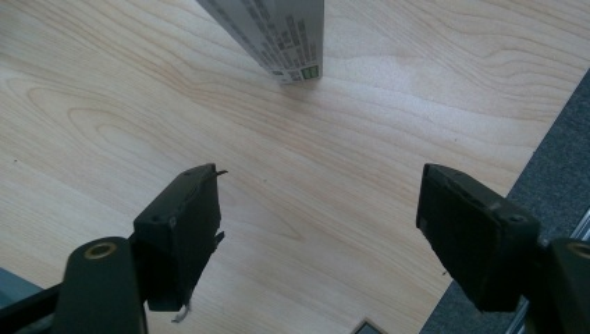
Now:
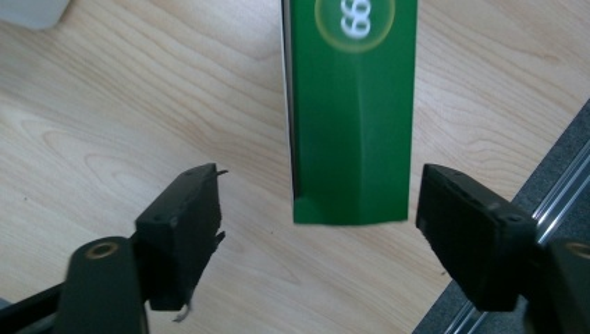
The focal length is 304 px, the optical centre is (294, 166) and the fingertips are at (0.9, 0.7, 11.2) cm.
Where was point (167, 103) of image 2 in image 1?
[143, 46]
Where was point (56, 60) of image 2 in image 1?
[33, 13]
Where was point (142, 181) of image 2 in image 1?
[125, 133]
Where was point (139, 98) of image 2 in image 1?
[115, 43]
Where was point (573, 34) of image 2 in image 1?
out of view
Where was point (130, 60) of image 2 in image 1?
[103, 4]
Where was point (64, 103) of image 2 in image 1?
[44, 57]
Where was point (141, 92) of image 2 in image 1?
[116, 37]
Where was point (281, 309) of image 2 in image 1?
[285, 271]
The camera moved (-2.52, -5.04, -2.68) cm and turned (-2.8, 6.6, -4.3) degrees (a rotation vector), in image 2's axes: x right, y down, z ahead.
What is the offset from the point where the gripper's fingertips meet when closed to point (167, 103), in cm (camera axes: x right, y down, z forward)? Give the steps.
Same point in image 1: (143, 46)
Lens distortion: small
Corrected for the turn = (143, 46) rotated by (2.8, -6.6, 4.3) degrees = (104, 6)
Shift in y = 6 − 103 = -97 px
Pixels from centre = 6 − 166 = -160 px
Depth = (focal length × move down − pixels from centre × move ahead) / shift = (304 × (-5.04) − (-160) × (-2.68)) / (-97) = (-1532.16 − 428.8) / (-97) = -1960.96 / (-97) = 20.2 cm
Right of the camera = (x − centre x) × depth / focal length = (167 − 294) × 20.2 / 304 = -8.4 cm
Down from the camera = (y − centre y) × depth / focal length = (103 − 166) × 20.2 / 304 = -4.2 cm
From the fingertips = (right, down, depth) − fingertips = (-8.4, -4.2, 20.2) − (0.9, 0.7, 11.2) = (-9.3, -4.9, 9.0) cm
Between the fingers? no
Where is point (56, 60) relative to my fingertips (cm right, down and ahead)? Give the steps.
Same point in image 1: (33, 13)
Lens distortion: small
Corrected for the turn = (33, 13) rotated by (2.8, -6.6, 4.3) degrees = (-29, -49)
Shift in y = -49 − 60 = -109 px
Pixels from centre = -49 − 166 = -215 px
Depth = (focal length × move down − pixels from centre × move ahead) / shift = (304 × (-5.04) − (-215) × (-2.68)) / (-109) = (-1532.16 − 576.2) / (-109) = -2108.36 / (-109) = 19.3 cm
Right of the camera ≈ -15.3 cm
Down from the camera ≈ -6.9 cm
From the fingertips = (right, down, depth) − fingertips = (-15.3, -6.9, 19.3) − (0.9, 0.7, 11.2) = (-16.2, -7.6, 8.1) cm
Between the fingers? no
